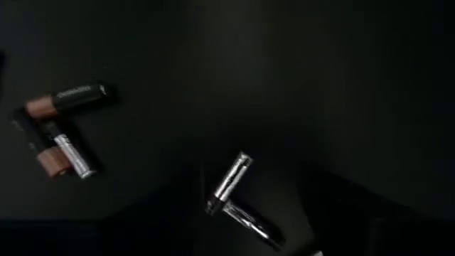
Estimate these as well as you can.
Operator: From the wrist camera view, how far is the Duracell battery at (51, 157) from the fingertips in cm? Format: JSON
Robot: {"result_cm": 12.5}
